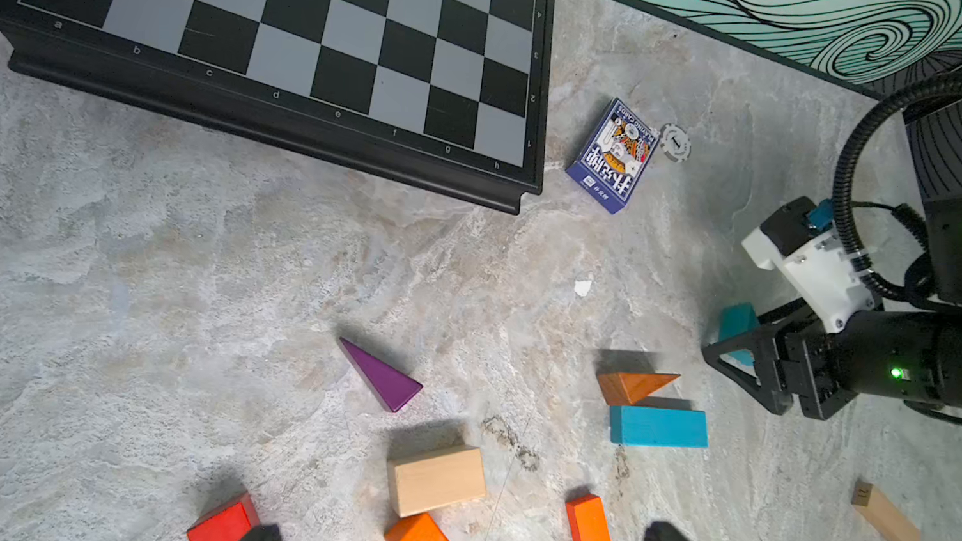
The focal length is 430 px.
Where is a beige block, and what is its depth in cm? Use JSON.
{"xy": [438, 478], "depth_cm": 27.5}
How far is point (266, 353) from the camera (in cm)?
28.3
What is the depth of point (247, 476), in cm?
26.7
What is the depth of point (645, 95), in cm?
44.4
